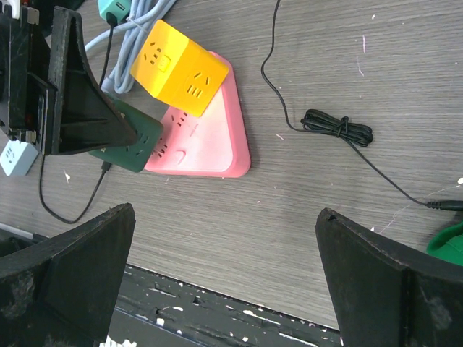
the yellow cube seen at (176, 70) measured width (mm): 80
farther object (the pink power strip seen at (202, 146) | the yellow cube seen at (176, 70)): pink power strip
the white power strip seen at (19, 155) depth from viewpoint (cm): 48.6
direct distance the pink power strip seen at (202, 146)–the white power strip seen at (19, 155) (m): 0.350
